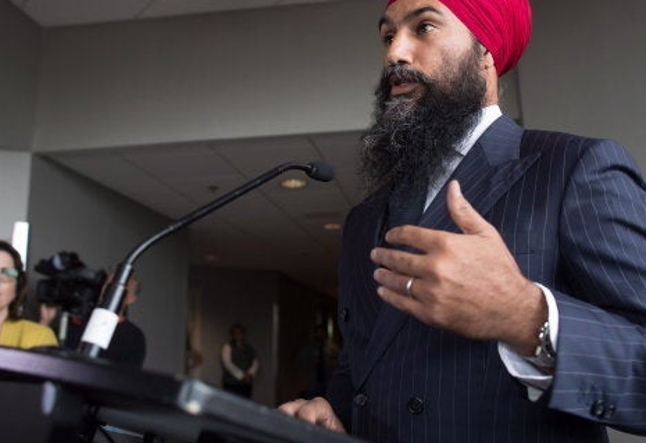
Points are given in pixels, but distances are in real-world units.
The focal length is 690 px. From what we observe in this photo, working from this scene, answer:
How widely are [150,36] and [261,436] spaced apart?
4.43 m

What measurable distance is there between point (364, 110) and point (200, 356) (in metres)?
6.94

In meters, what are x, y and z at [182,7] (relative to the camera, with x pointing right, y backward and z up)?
(-0.87, -4.25, 1.32)

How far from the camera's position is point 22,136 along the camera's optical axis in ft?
14.7

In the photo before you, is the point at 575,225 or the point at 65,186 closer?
the point at 575,225

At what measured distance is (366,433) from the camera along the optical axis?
895 mm

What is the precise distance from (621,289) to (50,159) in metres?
4.58

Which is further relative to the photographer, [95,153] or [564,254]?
[95,153]

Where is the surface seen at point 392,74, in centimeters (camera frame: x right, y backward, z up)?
(11, -114, 24)

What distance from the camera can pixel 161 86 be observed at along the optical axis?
4490 mm

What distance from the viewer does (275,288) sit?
1056cm

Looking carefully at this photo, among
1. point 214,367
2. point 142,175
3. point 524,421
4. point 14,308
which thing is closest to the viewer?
point 524,421

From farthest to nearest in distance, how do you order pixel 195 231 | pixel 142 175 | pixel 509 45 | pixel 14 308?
pixel 195 231 → pixel 142 175 → pixel 14 308 → pixel 509 45

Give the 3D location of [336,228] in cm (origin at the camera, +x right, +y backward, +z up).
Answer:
(14, -719, -7)

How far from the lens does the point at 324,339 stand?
10877mm

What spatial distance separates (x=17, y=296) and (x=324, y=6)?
8.66 ft

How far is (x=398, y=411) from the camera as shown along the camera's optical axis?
84cm

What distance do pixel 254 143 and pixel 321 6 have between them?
95cm

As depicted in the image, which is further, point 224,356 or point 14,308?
point 224,356

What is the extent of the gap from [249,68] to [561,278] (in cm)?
373

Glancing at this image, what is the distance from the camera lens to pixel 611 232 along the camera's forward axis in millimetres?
777

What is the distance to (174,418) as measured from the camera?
513 mm

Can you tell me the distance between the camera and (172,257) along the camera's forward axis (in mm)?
6691
